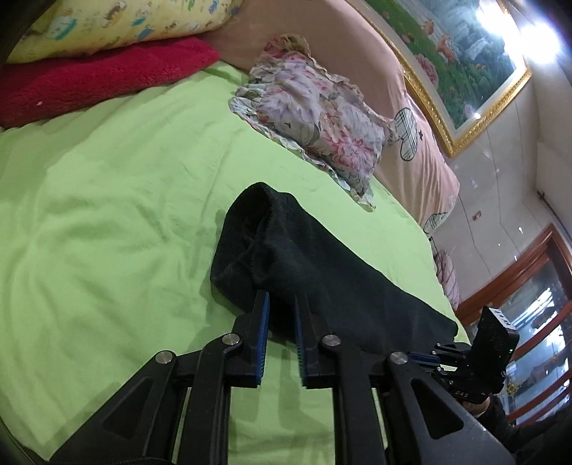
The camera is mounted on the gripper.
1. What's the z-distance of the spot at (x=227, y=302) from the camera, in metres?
About 0.150 metres.
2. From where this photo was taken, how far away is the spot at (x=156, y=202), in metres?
Roughly 0.149 metres from the viewpoint.
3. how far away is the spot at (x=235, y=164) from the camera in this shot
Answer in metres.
Close to 0.260 metres.
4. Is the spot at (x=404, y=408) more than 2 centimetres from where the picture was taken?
Yes.
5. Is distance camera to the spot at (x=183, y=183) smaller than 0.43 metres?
Yes.
